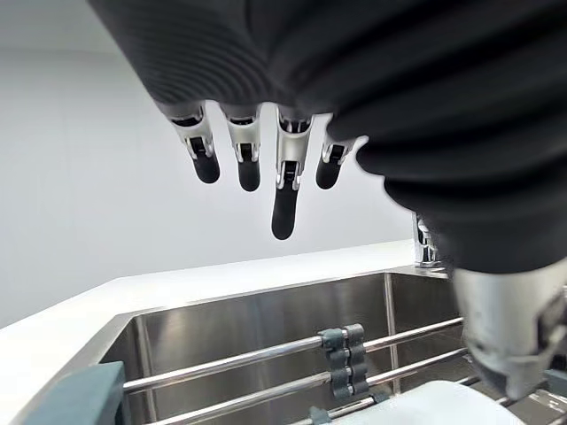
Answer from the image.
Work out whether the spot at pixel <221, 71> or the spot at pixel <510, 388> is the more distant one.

The spot at pixel <510, 388>

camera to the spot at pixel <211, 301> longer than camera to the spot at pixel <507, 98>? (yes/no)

Yes

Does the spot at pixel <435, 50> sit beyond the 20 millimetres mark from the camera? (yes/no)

Yes

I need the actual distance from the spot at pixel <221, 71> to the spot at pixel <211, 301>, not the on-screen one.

~349 millimetres

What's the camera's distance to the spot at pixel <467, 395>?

~107 millimetres

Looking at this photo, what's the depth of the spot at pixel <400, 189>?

~78 millimetres

